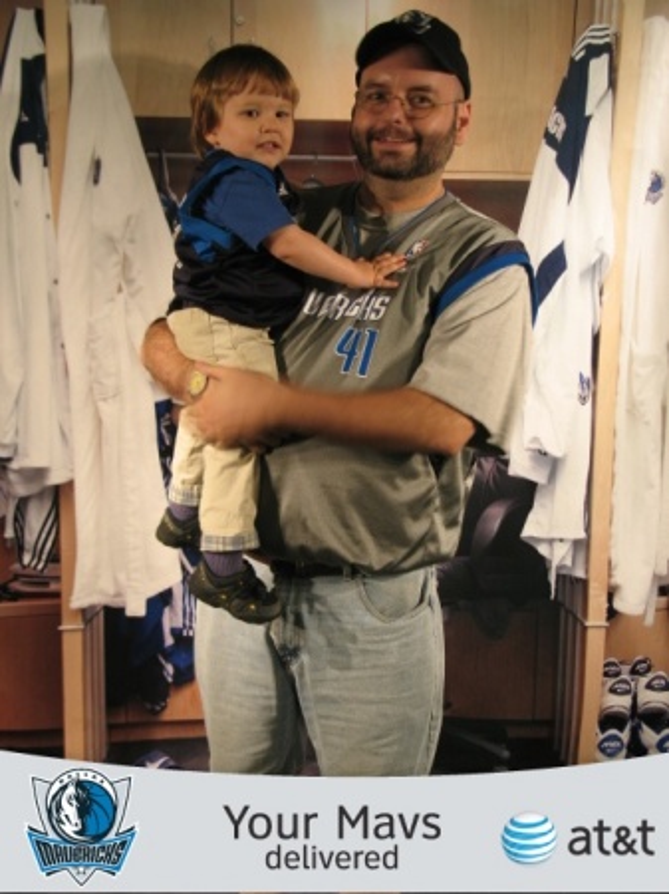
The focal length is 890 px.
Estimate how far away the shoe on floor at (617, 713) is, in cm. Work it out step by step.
Opposite edges: (618, 677), (612, 760)
Actual size ≈ 13.4 cm
Size in pixels = √((618 − 612)² + (760 − 677)²) = 83 px
Distance from the camera = focal length × actual size / size in pixels = 890 × 13.4 / 83 = 143.7 cm
